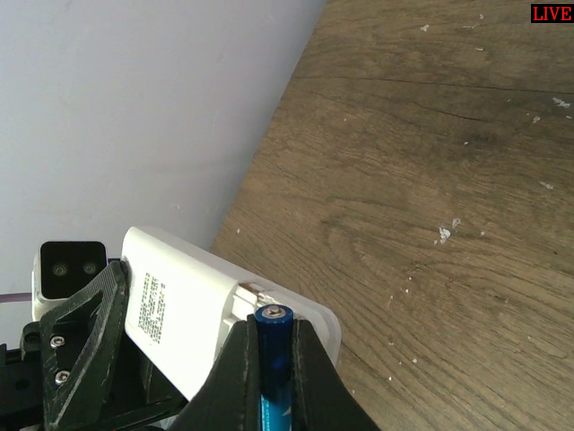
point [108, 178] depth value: 52.9 cm
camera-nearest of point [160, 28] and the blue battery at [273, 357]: the blue battery at [273, 357]
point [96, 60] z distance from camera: 46.6 cm
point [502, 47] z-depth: 32.9 cm
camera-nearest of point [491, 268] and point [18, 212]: point [491, 268]
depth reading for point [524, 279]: 26.7 cm
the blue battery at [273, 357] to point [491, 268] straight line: 26.4 cm
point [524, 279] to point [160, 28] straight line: 53.3 cm
